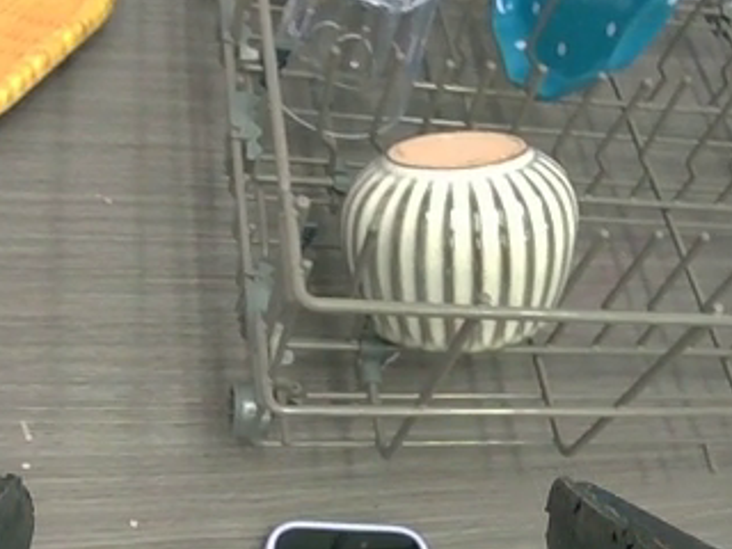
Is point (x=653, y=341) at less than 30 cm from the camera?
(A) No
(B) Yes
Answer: A
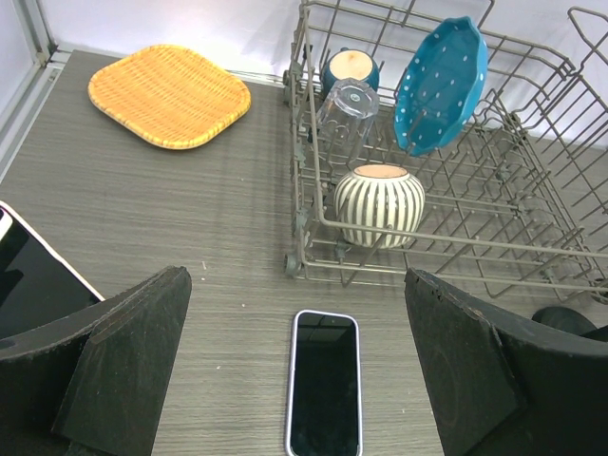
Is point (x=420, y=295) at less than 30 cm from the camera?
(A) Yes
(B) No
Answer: A
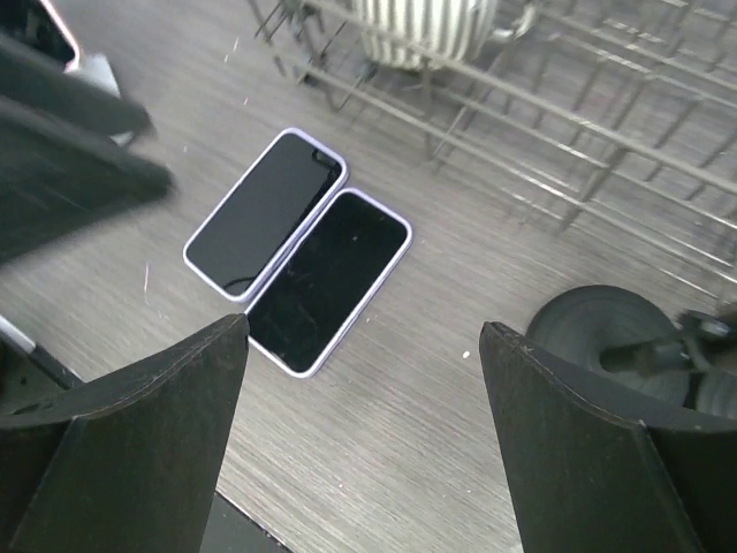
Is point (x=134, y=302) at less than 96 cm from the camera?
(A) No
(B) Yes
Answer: B
